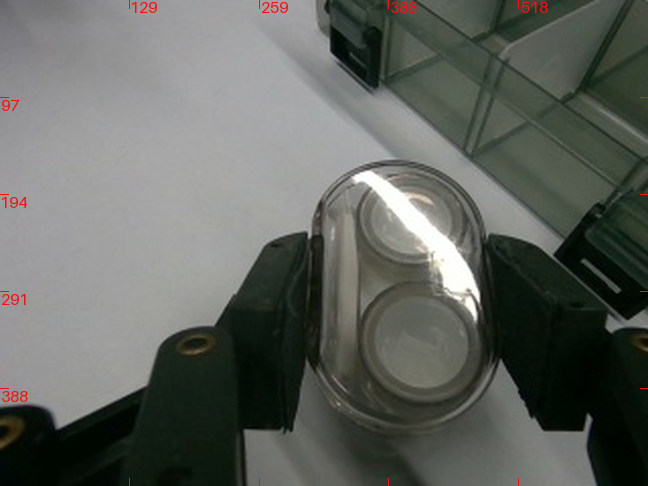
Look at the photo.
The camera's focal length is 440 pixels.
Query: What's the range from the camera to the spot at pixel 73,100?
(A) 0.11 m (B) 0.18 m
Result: (B) 0.18 m
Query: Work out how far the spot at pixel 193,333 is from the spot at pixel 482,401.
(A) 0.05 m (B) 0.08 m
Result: (B) 0.08 m
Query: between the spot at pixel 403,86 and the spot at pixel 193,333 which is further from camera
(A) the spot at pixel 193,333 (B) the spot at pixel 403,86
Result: (B) the spot at pixel 403,86
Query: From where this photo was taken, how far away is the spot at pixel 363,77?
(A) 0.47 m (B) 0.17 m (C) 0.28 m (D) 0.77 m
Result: (B) 0.17 m
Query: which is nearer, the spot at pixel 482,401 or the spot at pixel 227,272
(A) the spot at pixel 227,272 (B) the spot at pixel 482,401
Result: (B) the spot at pixel 482,401
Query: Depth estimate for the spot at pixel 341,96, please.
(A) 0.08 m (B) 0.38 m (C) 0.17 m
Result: (C) 0.17 m
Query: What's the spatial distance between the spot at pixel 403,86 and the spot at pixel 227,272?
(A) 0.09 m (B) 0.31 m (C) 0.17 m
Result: (A) 0.09 m
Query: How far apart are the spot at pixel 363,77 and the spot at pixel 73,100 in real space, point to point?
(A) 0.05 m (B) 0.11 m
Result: (B) 0.11 m
